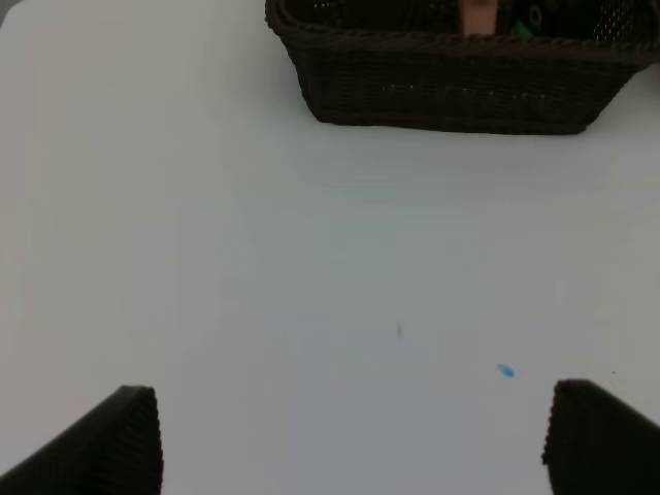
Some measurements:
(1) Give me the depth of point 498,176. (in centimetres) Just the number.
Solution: 50.0
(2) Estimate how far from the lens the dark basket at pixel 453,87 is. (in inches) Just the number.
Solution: 19.0
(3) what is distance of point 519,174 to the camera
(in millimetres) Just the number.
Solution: 502
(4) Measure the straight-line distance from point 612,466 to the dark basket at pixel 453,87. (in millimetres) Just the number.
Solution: 418
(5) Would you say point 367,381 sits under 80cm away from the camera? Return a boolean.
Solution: true
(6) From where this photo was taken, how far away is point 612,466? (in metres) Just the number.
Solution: 0.100
